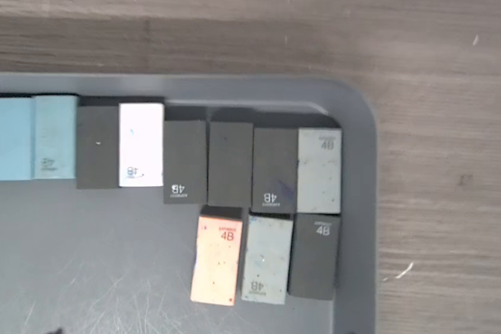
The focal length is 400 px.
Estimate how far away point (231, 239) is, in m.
0.222
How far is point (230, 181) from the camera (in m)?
0.223
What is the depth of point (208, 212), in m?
0.229
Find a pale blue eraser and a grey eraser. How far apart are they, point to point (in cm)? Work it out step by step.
Pale blue eraser: pixel (56, 109), depth: about 22.6 cm
Grey eraser: pixel (316, 229), depth: about 22.2 cm
Difference across the image: about 16.0 cm
Depth difference = 22.6 - 22.2 = 0.4 cm
Straight-line distance = sqrt(difference across the image^2 + depth difference^2) = sqrt(16.0^2 + 0.4^2) = 16.0 cm
